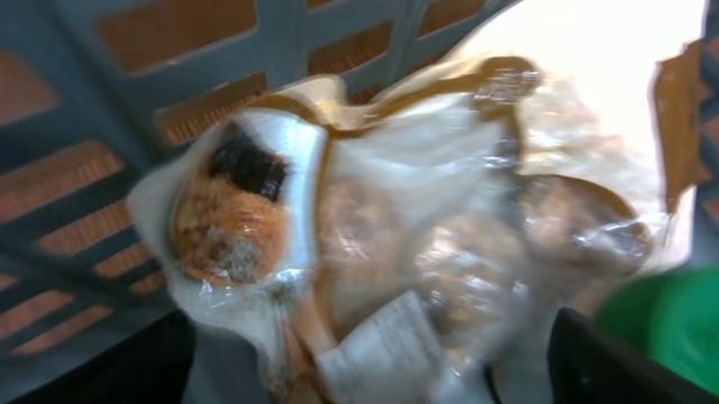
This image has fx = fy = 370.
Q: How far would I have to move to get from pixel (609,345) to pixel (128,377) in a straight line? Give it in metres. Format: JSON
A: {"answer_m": 0.088}
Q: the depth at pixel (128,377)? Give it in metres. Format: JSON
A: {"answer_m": 0.071}
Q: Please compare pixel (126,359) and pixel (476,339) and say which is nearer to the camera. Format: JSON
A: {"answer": "pixel (126,359)"}
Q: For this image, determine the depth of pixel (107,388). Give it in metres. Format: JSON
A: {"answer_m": 0.065}
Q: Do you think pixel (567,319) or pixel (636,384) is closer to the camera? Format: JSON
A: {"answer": "pixel (636,384)"}
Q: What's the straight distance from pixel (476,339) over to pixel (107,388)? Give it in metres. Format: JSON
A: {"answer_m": 0.147}
